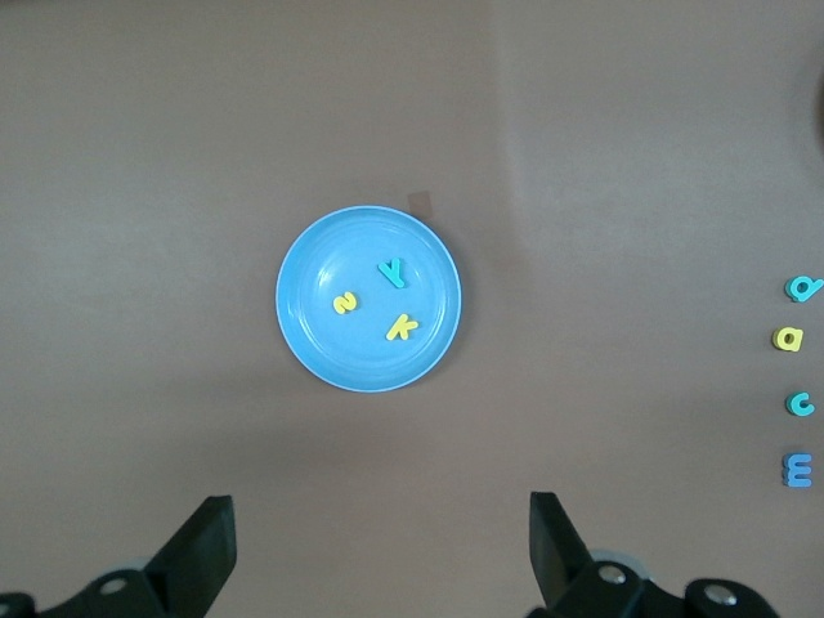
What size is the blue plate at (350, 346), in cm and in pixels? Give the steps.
Physical size ≈ 19.8 cm
Edge pixels: (368, 206), (368, 392)
Apparent size = 392 - 206 = 186 px
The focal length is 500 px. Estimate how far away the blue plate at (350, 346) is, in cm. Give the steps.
Distance = focal length * physical size / apparent size = 500 * 19.8 / 186 = 53.2 cm
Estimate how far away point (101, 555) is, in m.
0.594
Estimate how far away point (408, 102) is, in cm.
53.7
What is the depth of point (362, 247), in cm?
54.4
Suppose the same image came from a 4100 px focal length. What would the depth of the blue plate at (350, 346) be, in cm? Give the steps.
Distance = focal length * physical size / apparent size = 4100 * 19.8 / 186 = 436.5 cm
